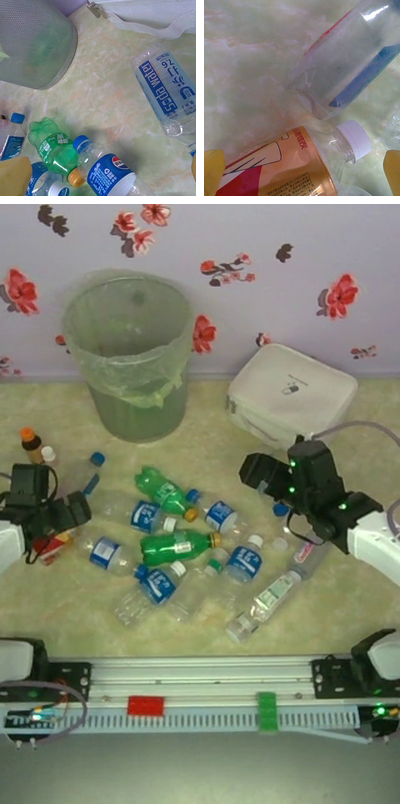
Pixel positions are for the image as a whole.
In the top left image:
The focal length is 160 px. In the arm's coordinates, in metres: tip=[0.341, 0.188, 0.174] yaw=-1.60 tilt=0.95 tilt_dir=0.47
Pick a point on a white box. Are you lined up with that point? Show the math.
White box: pixel (161, 16)
Where the gripper would land if it went straight down: (178, 159)
Error right in the image ≈ 0.023 m (as if seen from straight overhead; perspective puts the point's pixel left of the landing spot)
Error up in the image ≈ 0.188 m
Image right, in the arm's axes = (cos(yaw), sin(yaw)) = (cos(-1.60), sin(-1.60)) = (-0.029, -1.000)
Image up, in the arm's axes = (-sin(yaw), cos(yaw)) = (1.000, -0.029)
Move = error right · image right + error up · image up = 0.023 · (-0.029, -1.000) + 0.188 · (1.000, -0.029) = (0.187, -0.028) m
Target = tip + move = (0.341, 0.188) + (0.187, -0.028) = (0.528, 0.160) m
Length of the move = √(0.187² + (-0.028)²) = 0.189 m
Lined up (within 0.02 m)? 0.189 ≥ 0.02, so no
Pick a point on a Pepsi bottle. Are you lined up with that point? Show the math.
Pepsi bottle: pixel (107, 172)
Where the gripper would land if it went straight down: (178, 159)
Error right in the image ≈ -0.079 m
Error up in the image ≈ -0.012 m
Image right, in the arm's axes = (cos(yaw), sin(yaw)) = (cos(-1.60), sin(-1.60)) = (-0.029, -1.000)
Image up, in the arm's axes = (-sin(yaw), cos(yaw)) = (1.000, -0.029)
Move = error right · image right + error up · image up = -0.079 · (-0.029, -1.000) + (-0.012) · (1.000, -0.029) = (-0.010, 0.079) m
Target = tip + move = (0.341, 0.188) + (-0.010, 0.079) = (0.331, 0.267) m
Length of the move = √((-0.010)² + 0.079²) = 0.080 m
Lined up (within 0.02 m)? 0.080 ≥ 0.02, so no
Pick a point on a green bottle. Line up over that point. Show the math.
Green bottle: pixel (53, 147)
Where the gripper would land if it went straight down: (178, 159)
Error right in the image ≈ -0.185 m
Error up in the image ≈ 0.026 m
Image right, in the arm's axes = (cos(yaw), sin(yaw)) = (cos(-1.60), sin(-1.60)) = (-0.029, -1.000)
Image up, in the arm's axes = (-sin(yaw), cos(yaw)) = (1.000, -0.029)
Move = error right · image right + error up · image up = -0.185 · (-0.029, -1.000) + 0.026 · (1.000, -0.029) = (0.031, 0.184) m
Target = tip + move = (0.341, 0.188) + (0.031, 0.184) = (0.372, 0.372) m
Length of the move = √(0.031² + 0.184²) = 0.187 m
Lined up before moving (within 0.02 m)? 0.187 ≥ 0.02, so no
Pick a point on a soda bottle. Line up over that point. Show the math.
Soda bottle: pixel (173, 95)
Where the gripper would land if it went straight down: (178, 159)
Error right in the image ≈ 0.020 m (as if seen from straight overhead; perspective puts the point's pixel left of the landing spot)
Error up in the image ≈ 0.071 m
Image right, in the arm's axes = (cos(yaw), sin(yaw)) = (cos(-1.60), sin(-1.60)) = (-0.029, -1.000)
Image up, in the arm's axes = (-sin(yaw), cos(yaw)) = (1.000, -0.029)
Move = error right · image right + error up · image up = 0.020 · (-0.029, -1.000) + 0.071 · (1.000, -0.029) = (0.070, -0.022) m
Target = tip + move = (0.341, 0.188) + (0.070, -0.022) = (0.411, 0.166) m
Length of the move = √(0.070² + (-0.022)²) = 0.073 m
Lined up before moving (within 0.02 m)? 0.073 ≥ 0.02, so no
